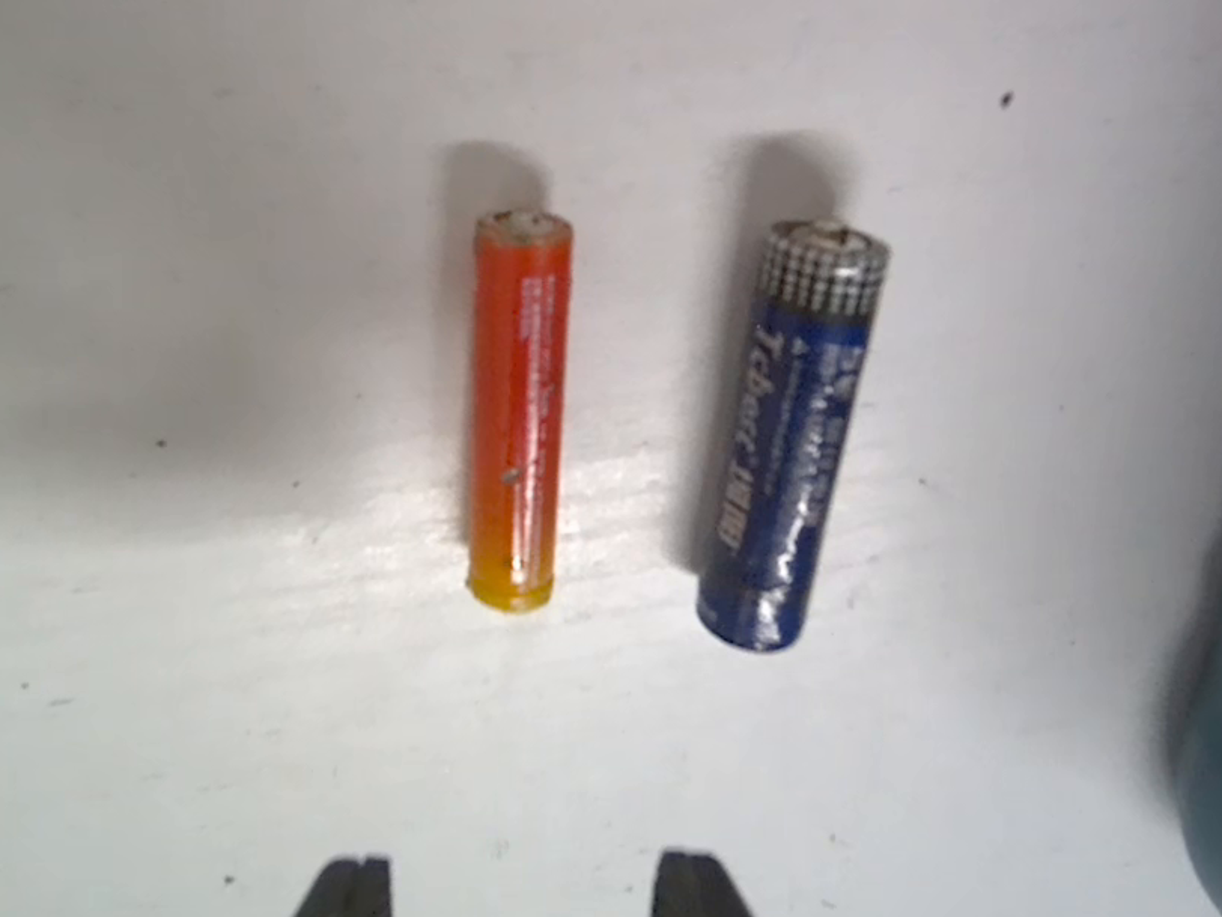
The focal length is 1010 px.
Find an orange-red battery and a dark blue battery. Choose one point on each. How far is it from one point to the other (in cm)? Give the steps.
Orange-red battery: pixel (521, 241), depth ≈ 10.2 cm
Dark blue battery: pixel (822, 265), depth ≈ 10.5 cm
Gap in the image plane ≈ 3.1 cm
Depth gap = 10.5 − 10.2 = 0.3 cm
Total distance = √(gap in the image plane² + depth gap²) = √(3.1² + 0.3²) = 3.1 cm
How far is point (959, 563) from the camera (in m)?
0.138
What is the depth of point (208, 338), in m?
0.108
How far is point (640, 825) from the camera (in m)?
0.145
